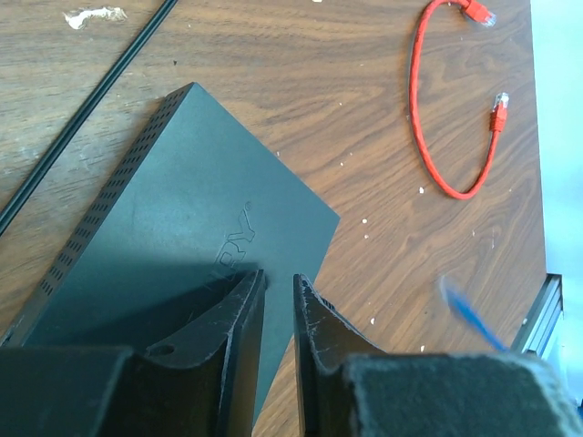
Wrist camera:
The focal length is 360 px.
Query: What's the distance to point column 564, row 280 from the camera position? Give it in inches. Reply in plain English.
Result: The estimated depth of point column 564, row 280 from the camera is 25.0 in.
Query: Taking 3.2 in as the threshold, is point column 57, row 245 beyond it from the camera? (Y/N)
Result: Y.
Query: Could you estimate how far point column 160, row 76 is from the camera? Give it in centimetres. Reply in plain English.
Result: The estimated depth of point column 160, row 76 from the camera is 14.6 cm.
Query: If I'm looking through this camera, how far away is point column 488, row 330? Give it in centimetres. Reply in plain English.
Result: The distance from the camera to point column 488, row 330 is 42.1 cm.
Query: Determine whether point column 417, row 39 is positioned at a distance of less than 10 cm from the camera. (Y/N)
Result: N.
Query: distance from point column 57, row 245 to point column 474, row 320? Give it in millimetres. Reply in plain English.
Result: The vector from point column 57, row 245 to point column 474, row 320 has a length of 396 mm.
